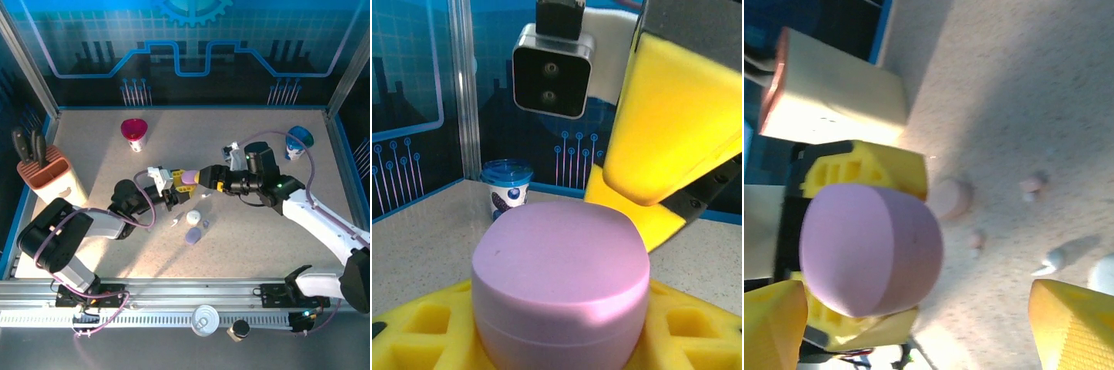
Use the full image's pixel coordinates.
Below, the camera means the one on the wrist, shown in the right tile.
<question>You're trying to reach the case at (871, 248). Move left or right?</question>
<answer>left</answer>
